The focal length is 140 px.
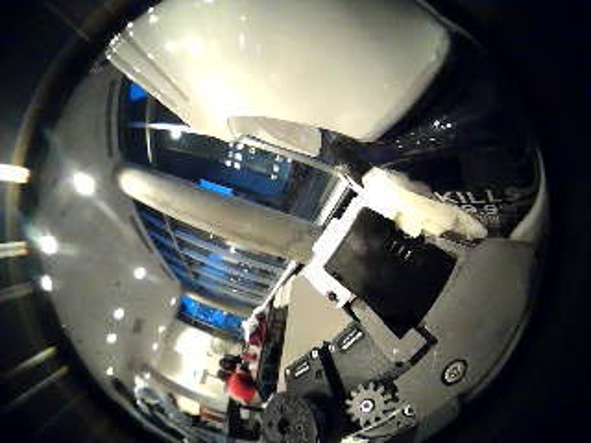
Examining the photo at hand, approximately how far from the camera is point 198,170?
2725 mm

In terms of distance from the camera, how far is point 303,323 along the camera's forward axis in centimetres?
52.4

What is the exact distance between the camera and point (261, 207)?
1757 millimetres

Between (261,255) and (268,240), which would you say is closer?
(268,240)

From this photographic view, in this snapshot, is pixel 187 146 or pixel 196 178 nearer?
pixel 187 146

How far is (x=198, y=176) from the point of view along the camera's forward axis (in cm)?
278.4

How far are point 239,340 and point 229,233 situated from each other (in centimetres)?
603.8

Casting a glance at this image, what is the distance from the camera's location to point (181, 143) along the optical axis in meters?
2.29

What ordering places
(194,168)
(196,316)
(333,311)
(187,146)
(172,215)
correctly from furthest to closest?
(196,316), (194,168), (187,146), (172,215), (333,311)

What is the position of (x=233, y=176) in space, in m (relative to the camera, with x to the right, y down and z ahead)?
(-1.339, -0.927, 2.840)

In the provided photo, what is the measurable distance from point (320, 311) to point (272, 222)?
1.30 metres

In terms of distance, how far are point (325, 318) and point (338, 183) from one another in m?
1.65

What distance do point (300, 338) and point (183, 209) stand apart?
1.87m

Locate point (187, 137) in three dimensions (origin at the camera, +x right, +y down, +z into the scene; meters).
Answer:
(-2.325, -1.758, 2.260)

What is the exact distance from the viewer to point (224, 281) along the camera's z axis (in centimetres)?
421.1

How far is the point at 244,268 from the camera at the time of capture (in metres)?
3.72

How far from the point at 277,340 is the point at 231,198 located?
8.707 ft

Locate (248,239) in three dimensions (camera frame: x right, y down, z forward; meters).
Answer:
(-0.559, 0.248, 1.628)

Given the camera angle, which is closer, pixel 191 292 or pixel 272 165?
pixel 272 165

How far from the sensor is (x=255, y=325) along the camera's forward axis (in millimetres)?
1423

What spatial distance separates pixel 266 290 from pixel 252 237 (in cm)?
365.6

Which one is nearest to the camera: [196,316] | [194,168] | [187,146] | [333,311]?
[333,311]

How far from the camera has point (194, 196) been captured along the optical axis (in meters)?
1.51
